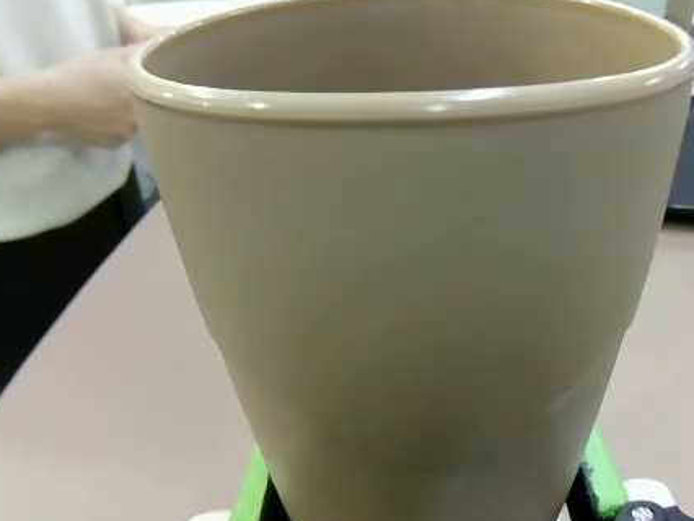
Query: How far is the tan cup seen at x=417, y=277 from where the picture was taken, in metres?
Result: about 0.057 metres
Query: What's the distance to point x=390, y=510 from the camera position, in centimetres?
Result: about 8.4 centimetres
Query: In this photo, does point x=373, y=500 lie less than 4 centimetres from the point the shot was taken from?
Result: no
